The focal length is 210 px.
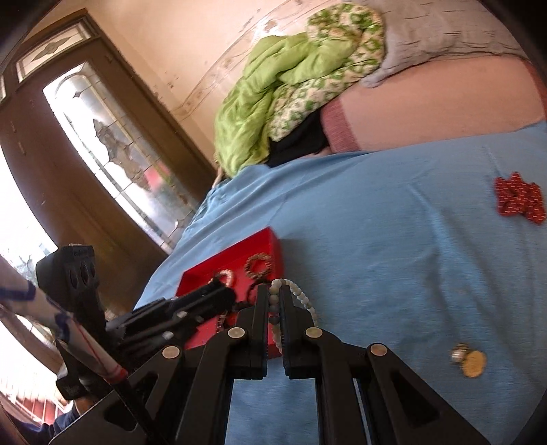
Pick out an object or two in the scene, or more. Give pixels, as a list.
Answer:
- pearl bracelet (301, 298)

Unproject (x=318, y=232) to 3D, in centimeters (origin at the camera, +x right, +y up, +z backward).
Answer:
(8.4, 0.7, -35.9)

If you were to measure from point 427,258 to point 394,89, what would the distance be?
429 mm

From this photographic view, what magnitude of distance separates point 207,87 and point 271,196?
851mm

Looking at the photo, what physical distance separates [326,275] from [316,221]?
13.3 cm

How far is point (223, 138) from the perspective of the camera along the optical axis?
0.78 meters

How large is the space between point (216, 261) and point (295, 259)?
184 millimetres

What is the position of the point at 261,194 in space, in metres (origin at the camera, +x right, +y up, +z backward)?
(-0.024, 0.120, -0.594)

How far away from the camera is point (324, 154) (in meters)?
0.61

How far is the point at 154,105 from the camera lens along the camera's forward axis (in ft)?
3.17

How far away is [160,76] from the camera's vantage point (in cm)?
93.0

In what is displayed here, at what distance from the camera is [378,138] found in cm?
45.1

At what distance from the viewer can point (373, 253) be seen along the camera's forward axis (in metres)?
0.26

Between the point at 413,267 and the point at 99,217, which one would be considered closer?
the point at 413,267

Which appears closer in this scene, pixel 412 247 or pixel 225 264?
pixel 412 247

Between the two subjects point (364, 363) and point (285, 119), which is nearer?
point (364, 363)

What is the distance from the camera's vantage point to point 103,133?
784 mm

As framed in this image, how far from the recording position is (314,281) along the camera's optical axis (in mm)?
283
